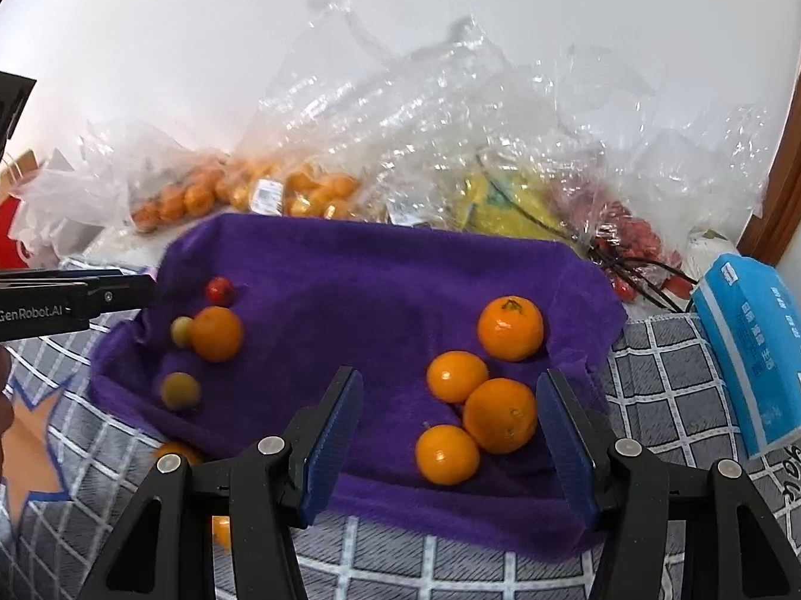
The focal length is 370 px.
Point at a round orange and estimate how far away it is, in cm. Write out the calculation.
Location: (509, 329)
Opposite edges: (477, 329), (543, 329)
Span in pixels = 543 − 477 = 66 px
Physical span ≈ 4.3 cm
Distance from the camera = focal length × physical span / span in pixels = 370 × 4.3 / 66 = 24.1 cm
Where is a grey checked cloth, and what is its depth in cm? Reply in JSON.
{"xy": [381, 586], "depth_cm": 13.6}
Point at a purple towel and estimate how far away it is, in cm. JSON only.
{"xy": [378, 299], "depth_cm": 28.0}
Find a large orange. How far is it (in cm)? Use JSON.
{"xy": [447, 455], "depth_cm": 17.0}
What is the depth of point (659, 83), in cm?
32.0
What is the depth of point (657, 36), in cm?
28.5
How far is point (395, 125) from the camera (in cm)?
33.0
